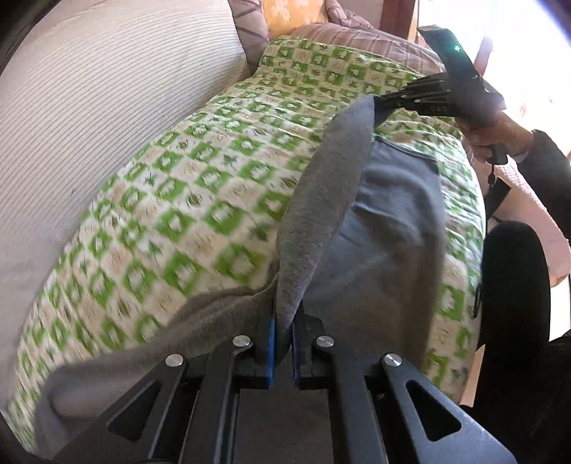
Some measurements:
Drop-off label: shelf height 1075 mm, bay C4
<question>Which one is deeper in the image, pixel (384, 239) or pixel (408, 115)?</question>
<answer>pixel (408, 115)</answer>
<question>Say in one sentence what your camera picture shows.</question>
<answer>A gray piece of clothing lies on a green and white checkered cover while a hand-held black gripper at the upper right lifts part of it.</answer>
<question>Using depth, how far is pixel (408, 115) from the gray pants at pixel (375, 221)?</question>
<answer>It comes to 314 millimetres.</answer>
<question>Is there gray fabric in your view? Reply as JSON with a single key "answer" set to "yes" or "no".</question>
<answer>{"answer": "yes"}</answer>
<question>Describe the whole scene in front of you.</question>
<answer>A gray garment, which looks like a pair of pants, is spread over a green and white checkered cover on what looks like a sofa or bed. Dark gripper fingers reach in from the bottom edge, near the cloth. At the upper right, a person in dark clothing holds a black gripper device that is pulling up part of the garment.</answer>
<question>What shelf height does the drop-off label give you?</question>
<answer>1075 mm</answer>
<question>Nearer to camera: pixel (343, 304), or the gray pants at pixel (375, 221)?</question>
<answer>That's pixel (343, 304).</answer>
